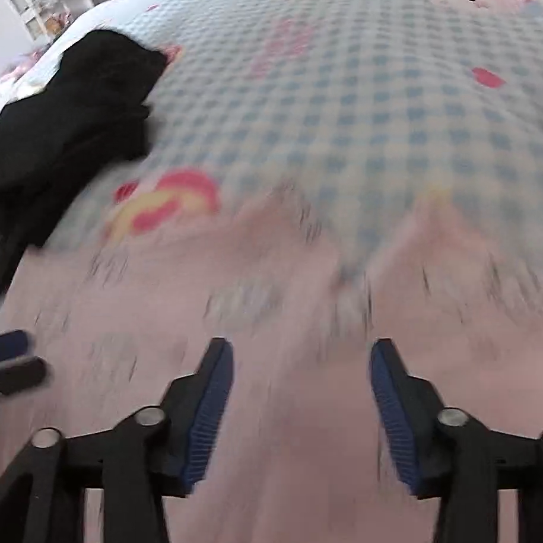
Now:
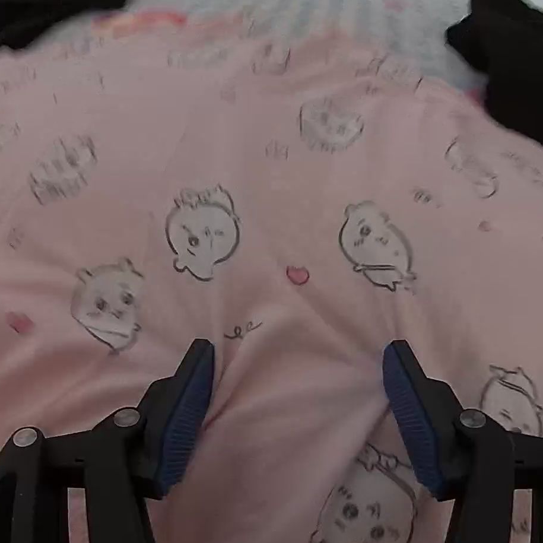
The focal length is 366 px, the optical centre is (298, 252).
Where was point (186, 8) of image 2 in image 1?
[218, 165]
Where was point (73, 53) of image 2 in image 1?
[97, 276]
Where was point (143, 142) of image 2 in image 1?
[203, 515]
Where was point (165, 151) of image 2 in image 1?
[230, 533]
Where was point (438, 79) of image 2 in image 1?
out of view
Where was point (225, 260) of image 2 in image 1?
out of view
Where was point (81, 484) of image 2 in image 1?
on the gripper
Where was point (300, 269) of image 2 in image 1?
out of view
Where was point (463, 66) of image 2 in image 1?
out of view
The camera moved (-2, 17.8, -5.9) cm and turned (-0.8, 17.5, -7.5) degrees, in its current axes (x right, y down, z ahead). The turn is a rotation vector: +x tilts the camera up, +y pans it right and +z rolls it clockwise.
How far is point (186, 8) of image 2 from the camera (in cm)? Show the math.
Match in image 1: (218, 165)
Lens distortion: too large to triangulate
Estimated depth: about 32.8 cm
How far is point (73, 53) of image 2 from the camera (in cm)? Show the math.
Match in image 1: (97, 276)
Lens distortion: too large to triangulate
Estimated depth: about 25.9 cm
